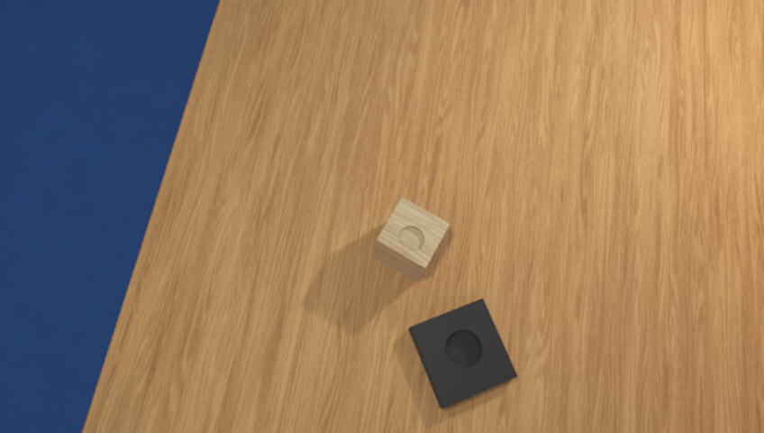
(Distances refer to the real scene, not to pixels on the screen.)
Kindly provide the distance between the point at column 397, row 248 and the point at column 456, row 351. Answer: 161 mm
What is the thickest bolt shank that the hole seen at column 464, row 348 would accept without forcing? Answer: 48 mm
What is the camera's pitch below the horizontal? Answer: 71°
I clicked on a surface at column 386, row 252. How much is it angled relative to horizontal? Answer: 90°
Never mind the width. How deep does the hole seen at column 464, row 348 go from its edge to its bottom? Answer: 20 mm
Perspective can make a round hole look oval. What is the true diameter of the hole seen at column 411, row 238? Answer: 33 mm
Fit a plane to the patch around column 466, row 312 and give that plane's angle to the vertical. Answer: 90°
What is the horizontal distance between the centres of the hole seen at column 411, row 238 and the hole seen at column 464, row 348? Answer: 145 mm
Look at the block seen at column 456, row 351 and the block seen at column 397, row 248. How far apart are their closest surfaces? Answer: 53 mm
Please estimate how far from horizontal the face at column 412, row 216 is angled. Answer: 0°
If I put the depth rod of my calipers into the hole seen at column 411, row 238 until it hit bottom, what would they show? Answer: 6 mm
